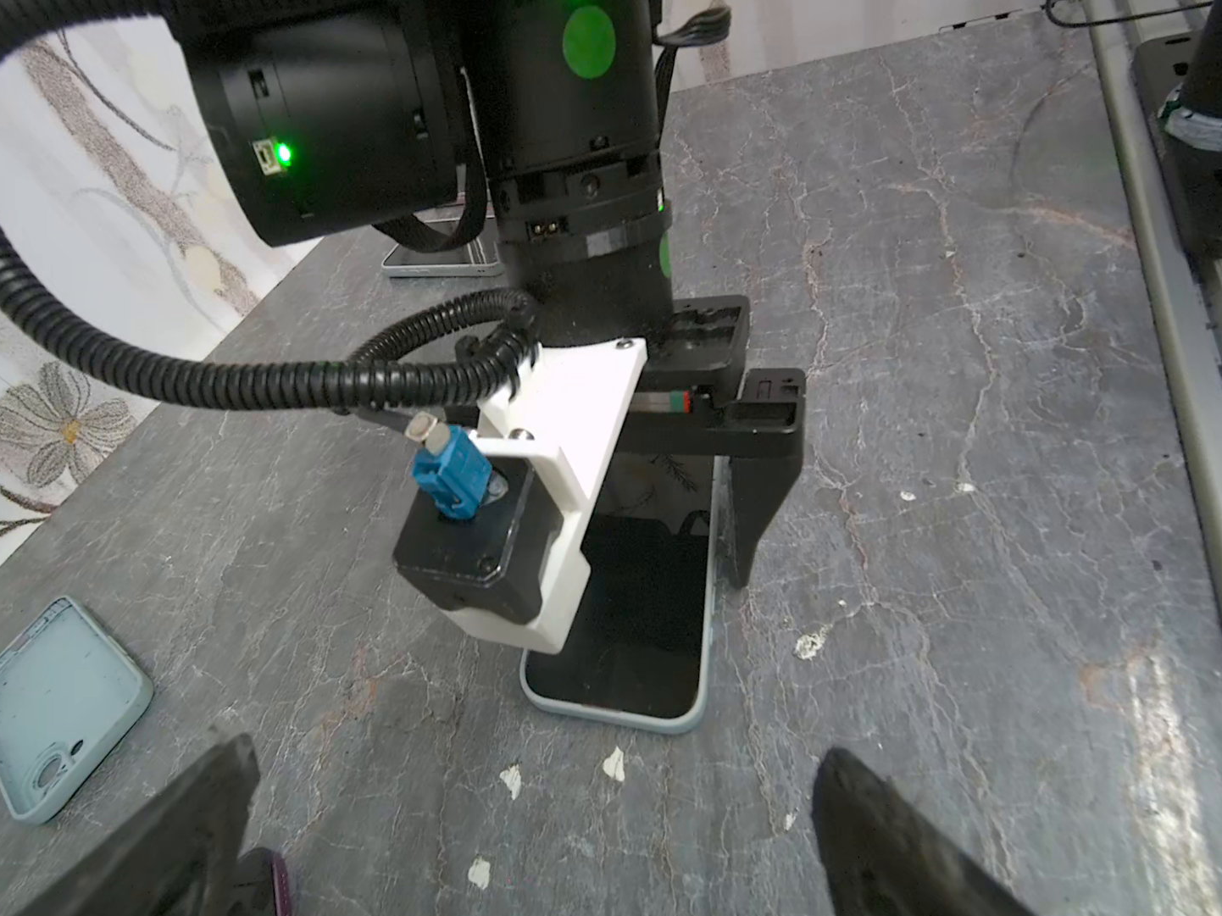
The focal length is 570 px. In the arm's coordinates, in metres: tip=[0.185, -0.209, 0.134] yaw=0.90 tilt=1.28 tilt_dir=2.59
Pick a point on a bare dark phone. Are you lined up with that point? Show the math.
Bare dark phone: pixel (269, 897)
Going straight down, the gripper lands at: (672, 903)
Offset right in the picture: about -0.151 m
Offset up in the picture: about 0.009 m
Picture right, in the arm's axes = (cos(yaw), sin(yaw)) = (cos(0.90), sin(0.90)) = (0.622, 0.783)
Picture up, in the arm's axes = (-sin(yaw), cos(yaw)) = (-0.783, 0.622)
Move = offset right * picture right + offset up * picture up = -0.151 * (0.622, 0.783) + 0.009 * (-0.783, 0.622) = (-0.101, -0.113) m
Target = tip + move = (0.185, -0.209) + (-0.101, -0.113) = (0.084, -0.322) m
Distance to move = sqrt((-0.101)^2 + (-0.113)^2) = 0.152 m
Lined up (within 0.02 m)? 0.152 >= 0.02, so no
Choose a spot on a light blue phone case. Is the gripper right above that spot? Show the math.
Light blue phone case: pixel (61, 696)
Going straight down, the gripper lands at: (672, 903)
Offset right in the picture: about -0.343 m
Offset up in the picture: about 0.111 m
Picture right, in the arm's axes = (cos(yaw), sin(yaw)) = (cos(0.90), sin(0.90)) = (0.622, 0.783)
Picture up, in the arm's axes = (-sin(yaw), cos(yaw)) = (-0.783, 0.622)
Move = offset right * picture right + offset up * picture up = -0.343 * (0.622, 0.783) + 0.111 * (-0.783, 0.622) = (-0.300, -0.200) m
Target = tip + move = (0.185, -0.209) + (-0.300, -0.200) = (-0.115, -0.409) m
Distance to move = sqrt((-0.300)^2 + (-0.200)^2) = 0.361 m
Lined up (within 0.02 m)? 0.361 >= 0.02, so no
